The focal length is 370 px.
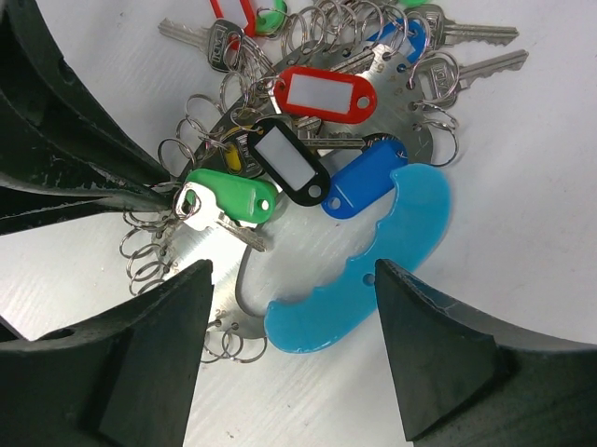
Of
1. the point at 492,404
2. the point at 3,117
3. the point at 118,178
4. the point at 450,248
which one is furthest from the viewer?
the point at 450,248

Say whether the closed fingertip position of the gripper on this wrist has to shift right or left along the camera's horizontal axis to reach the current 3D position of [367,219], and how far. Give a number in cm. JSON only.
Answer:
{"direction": "right", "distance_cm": 3.5}

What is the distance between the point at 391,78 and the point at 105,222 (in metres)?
0.17

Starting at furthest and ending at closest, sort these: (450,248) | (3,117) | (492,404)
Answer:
(450,248) > (3,117) > (492,404)

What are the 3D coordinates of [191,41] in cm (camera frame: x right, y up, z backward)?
(-5.6, 9.6, -18.9)

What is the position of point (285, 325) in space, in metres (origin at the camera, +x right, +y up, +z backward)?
(-0.006, -0.049, -0.177)

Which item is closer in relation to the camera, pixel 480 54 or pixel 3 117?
pixel 3 117

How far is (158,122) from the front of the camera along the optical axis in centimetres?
19.5

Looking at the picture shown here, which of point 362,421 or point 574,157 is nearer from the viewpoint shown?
point 574,157

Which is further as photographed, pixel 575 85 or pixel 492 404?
pixel 575 85

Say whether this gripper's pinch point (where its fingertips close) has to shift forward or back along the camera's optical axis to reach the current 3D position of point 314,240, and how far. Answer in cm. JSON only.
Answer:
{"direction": "forward", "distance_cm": 3.3}

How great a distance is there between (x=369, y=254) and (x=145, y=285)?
0.404 ft

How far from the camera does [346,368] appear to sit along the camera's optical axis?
182 mm

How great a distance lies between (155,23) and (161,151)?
2.69 inches

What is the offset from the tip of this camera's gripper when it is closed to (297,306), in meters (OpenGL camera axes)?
(0.001, -0.023, -0.029)

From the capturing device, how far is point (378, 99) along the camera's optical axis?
0.553 feet

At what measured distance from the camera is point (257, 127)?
0.17m

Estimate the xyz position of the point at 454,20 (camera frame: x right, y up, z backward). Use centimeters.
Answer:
(7.2, 9.5, -16.7)

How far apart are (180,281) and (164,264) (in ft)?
0.30

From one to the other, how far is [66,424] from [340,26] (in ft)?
0.60

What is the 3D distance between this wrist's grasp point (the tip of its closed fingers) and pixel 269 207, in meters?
0.04

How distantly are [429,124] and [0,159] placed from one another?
161mm

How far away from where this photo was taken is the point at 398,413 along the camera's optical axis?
17.9cm

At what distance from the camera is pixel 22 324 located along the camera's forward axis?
8.50 inches

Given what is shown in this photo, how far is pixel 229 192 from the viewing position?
177 millimetres

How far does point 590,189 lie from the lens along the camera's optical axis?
160 millimetres

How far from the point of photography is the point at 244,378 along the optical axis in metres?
0.19
